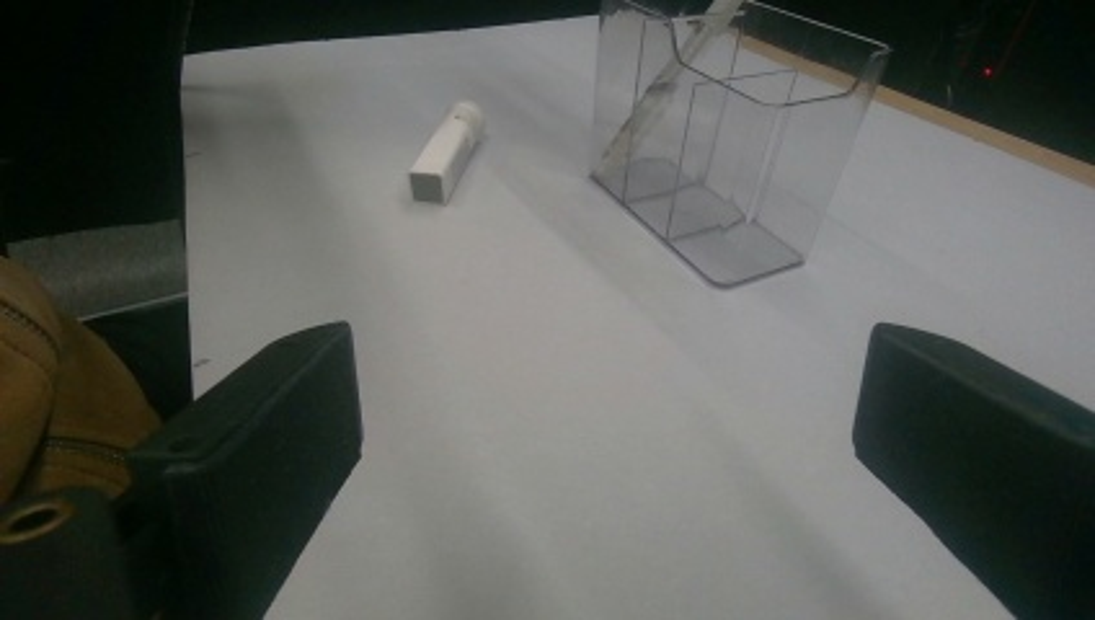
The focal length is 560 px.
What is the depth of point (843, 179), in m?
0.353
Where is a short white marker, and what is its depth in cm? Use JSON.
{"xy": [445, 153], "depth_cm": 31.5}
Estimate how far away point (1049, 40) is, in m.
1.566
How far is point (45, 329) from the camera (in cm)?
20.9
